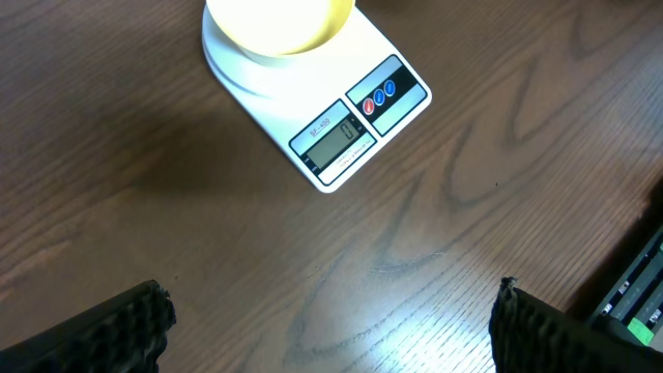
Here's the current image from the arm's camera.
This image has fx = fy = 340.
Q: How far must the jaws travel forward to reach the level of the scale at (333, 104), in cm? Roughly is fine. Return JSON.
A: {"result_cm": 25}
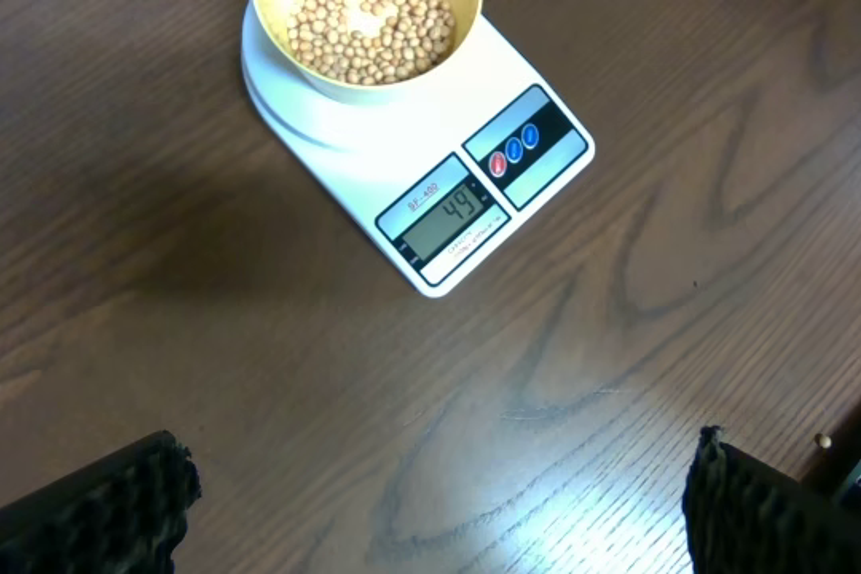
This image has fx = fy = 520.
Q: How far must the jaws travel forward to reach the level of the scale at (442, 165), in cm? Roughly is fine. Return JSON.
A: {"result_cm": 25}
